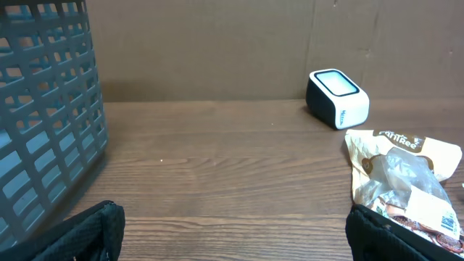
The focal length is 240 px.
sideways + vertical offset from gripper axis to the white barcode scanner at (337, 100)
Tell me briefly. Move 0.204 m right and 0.076 m down.
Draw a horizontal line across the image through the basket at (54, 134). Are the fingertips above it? No.
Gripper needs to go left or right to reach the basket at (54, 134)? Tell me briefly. Should be left.
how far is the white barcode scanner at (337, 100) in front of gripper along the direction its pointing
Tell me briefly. Approximately 0.367 m.
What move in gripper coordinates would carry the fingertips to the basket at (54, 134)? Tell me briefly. Move 0.195 m left, 0.044 m down and 0.156 m forward.
